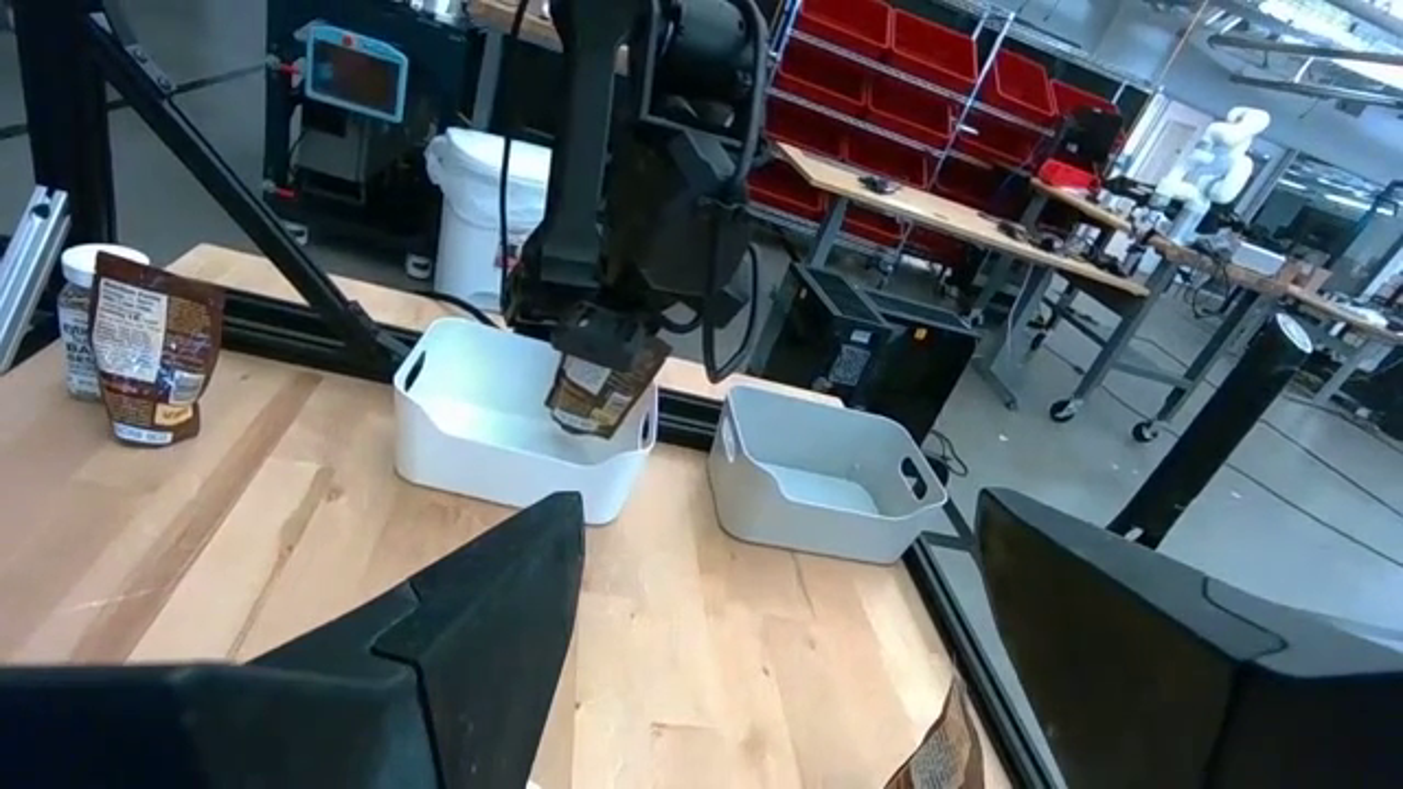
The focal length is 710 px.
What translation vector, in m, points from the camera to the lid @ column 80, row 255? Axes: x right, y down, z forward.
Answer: -0.411, -0.095, 0.462
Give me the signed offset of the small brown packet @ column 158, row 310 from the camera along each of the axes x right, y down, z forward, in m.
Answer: -0.357, -0.058, 0.459
